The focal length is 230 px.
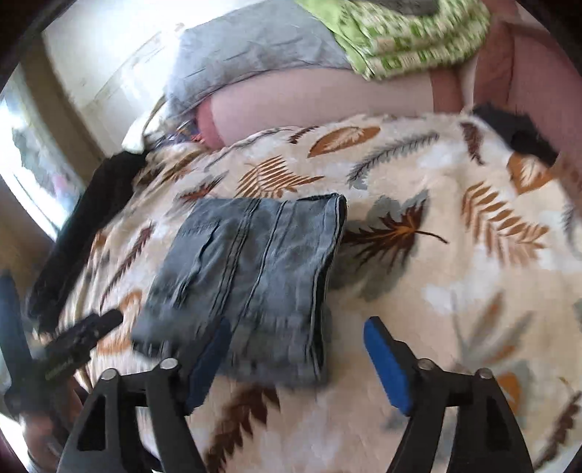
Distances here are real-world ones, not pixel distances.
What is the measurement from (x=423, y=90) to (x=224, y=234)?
0.580 meters

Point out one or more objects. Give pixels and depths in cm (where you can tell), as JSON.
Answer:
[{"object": "jeans", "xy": [247, 278], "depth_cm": 20.3}, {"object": "window", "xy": [30, 153]}]

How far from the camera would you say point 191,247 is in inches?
9.67

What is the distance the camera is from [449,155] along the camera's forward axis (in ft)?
0.939

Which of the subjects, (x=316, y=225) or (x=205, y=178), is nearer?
(x=316, y=225)

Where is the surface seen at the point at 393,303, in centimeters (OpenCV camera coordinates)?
(9.4, 6.0, 18.5)

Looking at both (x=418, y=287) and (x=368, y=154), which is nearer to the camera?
(x=418, y=287)

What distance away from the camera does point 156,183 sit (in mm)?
557

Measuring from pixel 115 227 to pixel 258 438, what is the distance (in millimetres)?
541

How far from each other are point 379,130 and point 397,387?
0.470m

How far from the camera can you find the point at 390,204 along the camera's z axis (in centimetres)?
26.7

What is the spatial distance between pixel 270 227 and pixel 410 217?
0.530ft

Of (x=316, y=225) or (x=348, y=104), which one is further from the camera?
(x=348, y=104)

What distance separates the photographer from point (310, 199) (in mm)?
256

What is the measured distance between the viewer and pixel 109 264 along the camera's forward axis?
0.387 meters

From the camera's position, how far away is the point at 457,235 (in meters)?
0.202

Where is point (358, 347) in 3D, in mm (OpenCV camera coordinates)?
(58, 93, 169)

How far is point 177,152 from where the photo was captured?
2.131 ft
